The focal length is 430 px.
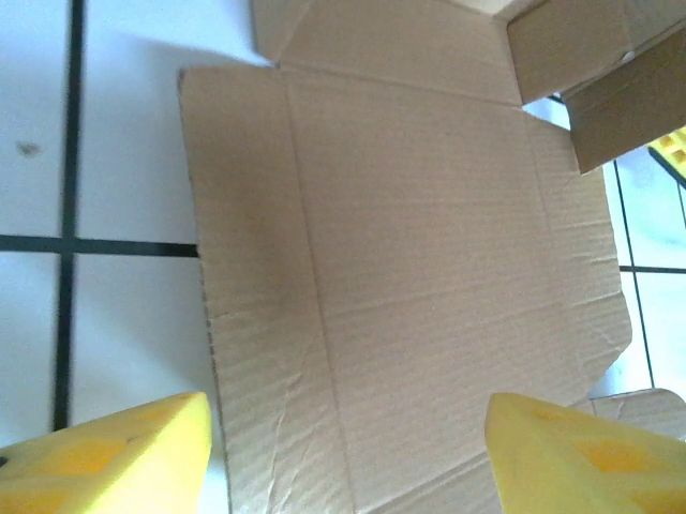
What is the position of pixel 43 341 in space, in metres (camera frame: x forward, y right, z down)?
(0.100, -0.071, 0.019)

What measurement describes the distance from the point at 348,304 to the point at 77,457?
0.300ft

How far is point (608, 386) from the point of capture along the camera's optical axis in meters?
0.228

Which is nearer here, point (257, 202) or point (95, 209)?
point (95, 209)

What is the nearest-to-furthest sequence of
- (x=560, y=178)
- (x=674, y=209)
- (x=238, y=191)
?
(x=238, y=191), (x=560, y=178), (x=674, y=209)

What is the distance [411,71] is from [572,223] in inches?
5.00

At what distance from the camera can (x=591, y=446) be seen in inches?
2.77

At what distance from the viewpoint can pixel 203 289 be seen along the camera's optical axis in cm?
12.1

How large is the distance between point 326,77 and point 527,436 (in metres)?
0.136

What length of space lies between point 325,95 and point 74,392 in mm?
123

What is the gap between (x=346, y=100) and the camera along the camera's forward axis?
0.531 ft

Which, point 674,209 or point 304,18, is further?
point 674,209

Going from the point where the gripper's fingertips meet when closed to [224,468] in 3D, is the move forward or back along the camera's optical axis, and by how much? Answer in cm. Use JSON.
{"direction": "forward", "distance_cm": 2.3}

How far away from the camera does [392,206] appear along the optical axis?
0.165 meters

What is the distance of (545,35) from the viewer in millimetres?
223

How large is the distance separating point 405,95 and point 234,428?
0.144 metres

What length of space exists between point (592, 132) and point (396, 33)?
5.20 inches

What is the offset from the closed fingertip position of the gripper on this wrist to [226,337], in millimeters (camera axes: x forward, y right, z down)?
(29, -35, -11)

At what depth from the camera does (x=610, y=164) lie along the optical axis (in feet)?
0.889

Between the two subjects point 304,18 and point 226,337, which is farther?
point 304,18

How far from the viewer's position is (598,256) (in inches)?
9.60

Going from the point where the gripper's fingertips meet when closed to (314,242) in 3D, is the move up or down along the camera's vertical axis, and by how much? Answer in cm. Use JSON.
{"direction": "up", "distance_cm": 4.0}

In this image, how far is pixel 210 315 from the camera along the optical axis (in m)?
0.121

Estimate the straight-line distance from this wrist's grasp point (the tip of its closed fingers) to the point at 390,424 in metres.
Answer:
0.062

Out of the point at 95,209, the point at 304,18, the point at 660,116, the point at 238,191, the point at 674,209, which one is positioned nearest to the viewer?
the point at 95,209

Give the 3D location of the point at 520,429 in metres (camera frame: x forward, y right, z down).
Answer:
(0.078, 0.033, 0.032)

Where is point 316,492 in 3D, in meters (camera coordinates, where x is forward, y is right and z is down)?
(0.130, -0.007, 0.072)
